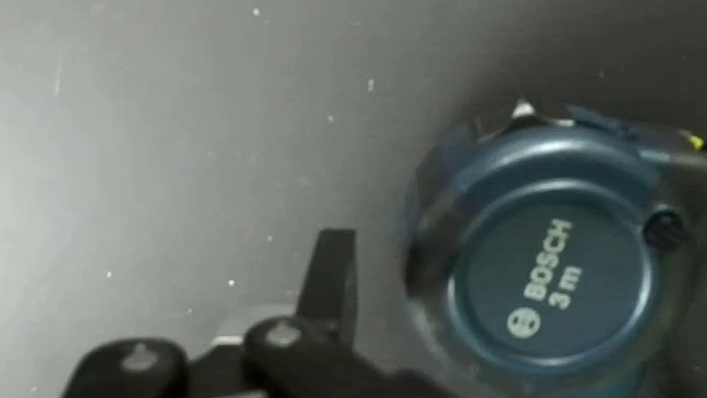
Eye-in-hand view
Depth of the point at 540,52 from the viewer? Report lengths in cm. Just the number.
17.2
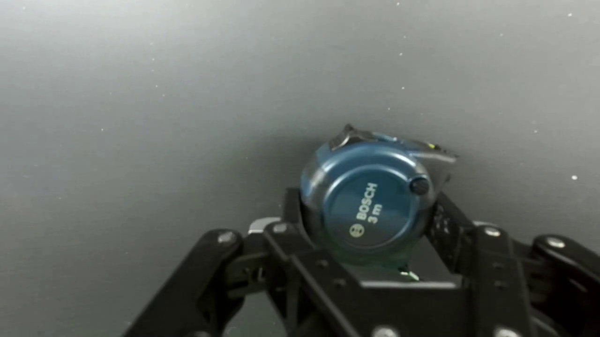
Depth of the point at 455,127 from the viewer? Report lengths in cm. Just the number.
19.4
